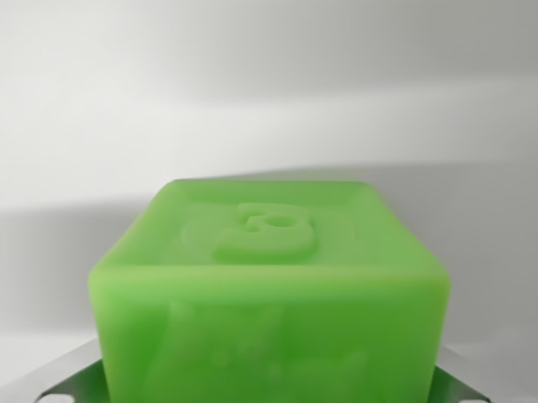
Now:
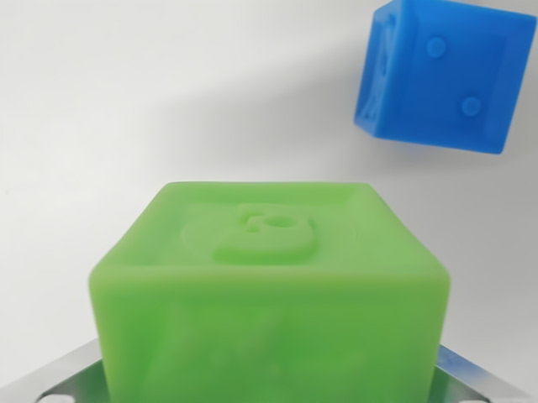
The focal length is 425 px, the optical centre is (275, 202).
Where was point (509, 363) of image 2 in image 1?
out of view
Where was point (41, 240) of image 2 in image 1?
[131, 106]
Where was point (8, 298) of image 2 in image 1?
[22, 222]
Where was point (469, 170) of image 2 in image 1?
out of view
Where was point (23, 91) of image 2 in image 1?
out of view
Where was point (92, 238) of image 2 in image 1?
[246, 128]
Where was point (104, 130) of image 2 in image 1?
out of view
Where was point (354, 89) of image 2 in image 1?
out of view
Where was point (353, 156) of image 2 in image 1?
out of view
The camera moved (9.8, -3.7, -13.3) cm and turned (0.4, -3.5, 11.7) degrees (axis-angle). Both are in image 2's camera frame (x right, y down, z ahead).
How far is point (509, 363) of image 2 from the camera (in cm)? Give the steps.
Match in image 1: out of view, so can't triangulate
Depth ~ 26.6 cm
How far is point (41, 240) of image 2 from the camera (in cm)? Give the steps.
Match in image 1: (131, 106)
Lens distortion: small
Corrected for the turn = (131, 106) rotated by (-0.4, 3.5, -11.7) degrees = (144, 139)
Parallax in x = 144 - 41 = 103 px
Pixels from centre = 144 - 275 = -131 px
Depth = (focal length * move right - pixels from centre * move ahead) / parallax = (425 * 9.8 - (-131) * (-13.3)) / 103 = (4165 - 1742.3) / 103 = 2422.7 / 103 = 23.5 cm
